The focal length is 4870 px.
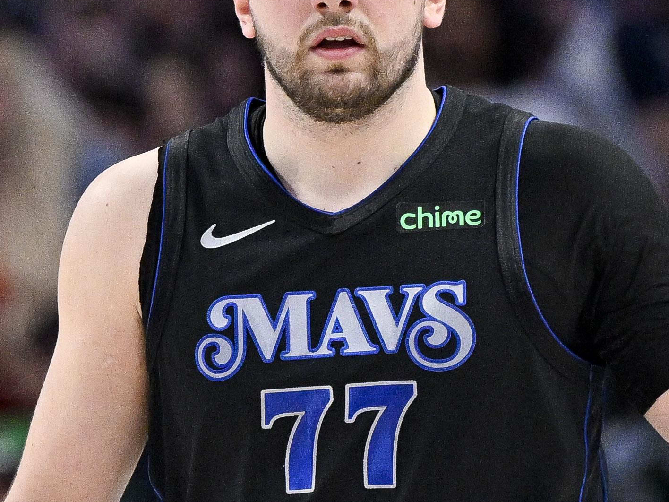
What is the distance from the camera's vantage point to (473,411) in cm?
688

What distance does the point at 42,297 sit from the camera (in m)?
17.4

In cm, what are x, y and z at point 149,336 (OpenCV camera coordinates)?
(-27, 13, 721)

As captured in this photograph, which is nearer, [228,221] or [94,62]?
[228,221]

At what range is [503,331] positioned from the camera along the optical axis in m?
6.94

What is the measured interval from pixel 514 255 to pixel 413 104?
40cm

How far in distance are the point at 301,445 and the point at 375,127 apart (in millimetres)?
565

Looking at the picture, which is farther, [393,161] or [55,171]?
[55,171]

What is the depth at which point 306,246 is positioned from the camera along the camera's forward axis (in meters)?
7.09

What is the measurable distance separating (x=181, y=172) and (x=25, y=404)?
9.96m

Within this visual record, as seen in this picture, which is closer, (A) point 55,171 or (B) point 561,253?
(B) point 561,253

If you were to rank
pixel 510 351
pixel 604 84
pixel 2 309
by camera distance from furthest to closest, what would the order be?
pixel 604 84 → pixel 2 309 → pixel 510 351

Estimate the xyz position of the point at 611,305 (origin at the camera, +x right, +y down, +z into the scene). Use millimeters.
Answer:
(400, 78, 7022)

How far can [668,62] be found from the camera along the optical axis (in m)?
20.3

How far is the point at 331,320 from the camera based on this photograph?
698cm

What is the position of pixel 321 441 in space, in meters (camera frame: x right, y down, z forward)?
(-0.02, 0.27, 6.89)

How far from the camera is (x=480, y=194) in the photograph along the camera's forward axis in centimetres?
715

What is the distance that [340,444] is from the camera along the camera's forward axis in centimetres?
687

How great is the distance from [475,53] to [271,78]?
1063 cm

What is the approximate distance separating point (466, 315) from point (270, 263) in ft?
1.07

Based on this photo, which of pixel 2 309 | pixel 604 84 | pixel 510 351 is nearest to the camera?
pixel 510 351

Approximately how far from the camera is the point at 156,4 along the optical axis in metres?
21.9

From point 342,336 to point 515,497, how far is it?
0.34 meters
